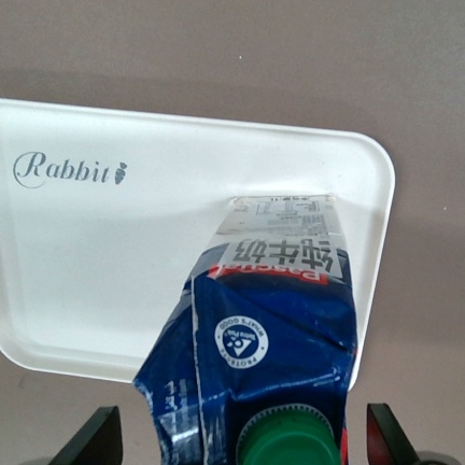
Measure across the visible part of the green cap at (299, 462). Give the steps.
Actual size ~ 2.8 cm
Opposite edges: (238, 462), (340, 462)
Size in the image = 340 - 238 = 102 px
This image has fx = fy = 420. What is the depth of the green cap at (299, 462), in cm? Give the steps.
Distance from the camera = focal length * actual size / size in the image = 420 * 2.8 / 102 = 11.5 cm
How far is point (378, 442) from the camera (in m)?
0.132
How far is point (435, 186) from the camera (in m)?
0.286
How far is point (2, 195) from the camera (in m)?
0.303
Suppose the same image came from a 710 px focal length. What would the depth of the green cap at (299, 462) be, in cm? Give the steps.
Distance from the camera = focal length * actual size / size in the image = 710 * 2.8 / 102 = 19.5 cm
